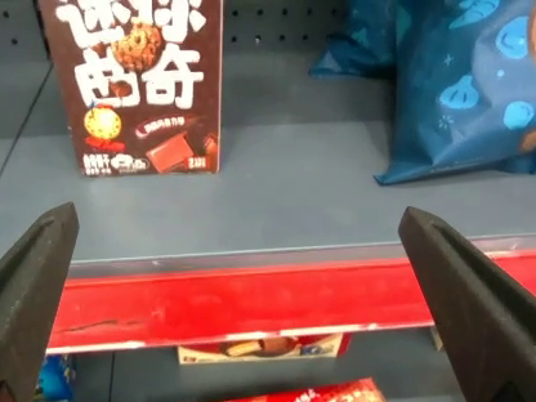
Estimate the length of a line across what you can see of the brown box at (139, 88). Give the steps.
Real size ≈ 8.6 cm
Endpoints: (62, 88), (219, 88)
Size in the image = 219 - 62 = 157 px
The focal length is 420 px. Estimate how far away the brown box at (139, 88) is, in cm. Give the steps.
Depth = focal length × real size / size in the image = 420 × 8.6 / 157 = 23.0 cm
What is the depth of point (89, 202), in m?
0.25
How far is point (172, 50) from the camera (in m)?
0.22
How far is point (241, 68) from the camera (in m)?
0.41
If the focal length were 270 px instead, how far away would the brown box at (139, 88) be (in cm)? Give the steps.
Depth = focal length × real size / size in the image = 270 × 8.6 / 157 = 14.8 cm
